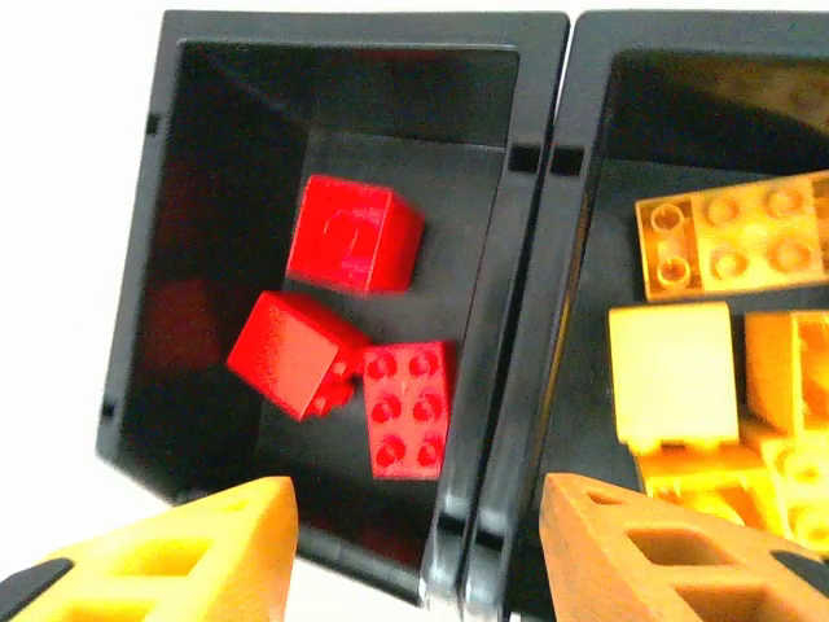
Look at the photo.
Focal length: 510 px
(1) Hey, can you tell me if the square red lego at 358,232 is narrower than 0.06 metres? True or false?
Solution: True.
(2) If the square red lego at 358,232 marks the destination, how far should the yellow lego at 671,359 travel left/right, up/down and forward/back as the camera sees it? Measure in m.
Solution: Left: 0.094 metres, then up: 0.041 metres, then forward: 0.027 metres.
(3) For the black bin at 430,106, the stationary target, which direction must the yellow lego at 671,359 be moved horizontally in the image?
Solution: Left.
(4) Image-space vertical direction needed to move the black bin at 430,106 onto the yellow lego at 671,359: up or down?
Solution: Down.
